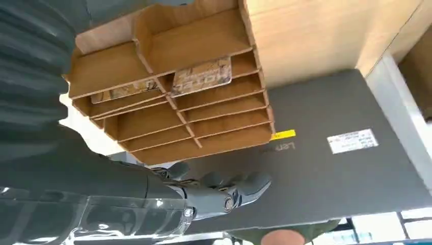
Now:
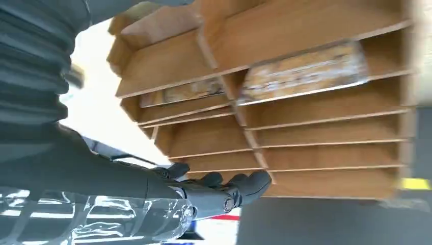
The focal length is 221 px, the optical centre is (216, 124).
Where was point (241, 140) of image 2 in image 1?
[173, 119]
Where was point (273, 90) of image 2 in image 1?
[189, 87]
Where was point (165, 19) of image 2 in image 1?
[103, 34]
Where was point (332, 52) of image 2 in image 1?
[218, 63]
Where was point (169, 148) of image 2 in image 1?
[117, 133]
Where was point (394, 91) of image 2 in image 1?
[257, 80]
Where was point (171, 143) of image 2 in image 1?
[118, 130]
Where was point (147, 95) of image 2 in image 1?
[97, 94]
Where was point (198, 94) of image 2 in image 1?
[139, 90]
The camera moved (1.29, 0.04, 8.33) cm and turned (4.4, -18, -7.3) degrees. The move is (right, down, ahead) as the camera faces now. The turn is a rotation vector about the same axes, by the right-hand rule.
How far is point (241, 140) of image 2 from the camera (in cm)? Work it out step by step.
In image 1: (173, 119)
Lens distortion: small
Without the rotation = (173, 119) rotated by (-4.4, 18, 7.3) degrees = (243, 135)
Disparity in y = 135 − 140 = -5 px, too small to triangulate
Estimated depth ≈ 20.3 cm
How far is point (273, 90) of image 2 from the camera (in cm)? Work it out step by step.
In image 1: (189, 87)
Lens distortion: small
Without the rotation = (189, 87) rotated by (-4.4, 18, 7.3) degrees = (263, 105)
Disparity in y = 105 − 90 = 15 px
Pixels from centre = 105 − 124 = -19 px
Depth = (focal length × move down − pixels from centre × move ahead) ÷ disparity = (221 × 0.04 − (-19) × 8.33) ÷ 15 = (8.84 − (-158.27)) ÷ 15 = 167.11 ÷ 15 = 11.1 cm
